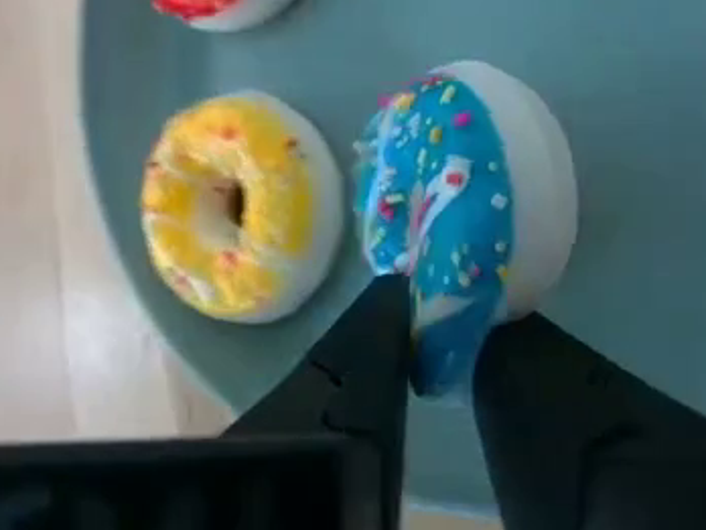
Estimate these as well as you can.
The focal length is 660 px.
Would a person facing the camera see the tiny blue-frosted donut located at [453, 218] to the left of the yellow tiny donut located at [226, 208]?
[A] yes
[B] no
-> [A]
If a push sent the tiny blue-frosted donut located at [453, 218] sliding toward the yellow tiny donut located at [226, 208], which direction would it head from the camera's viewpoint, left or right?
[A] right
[B] left
-> [B]
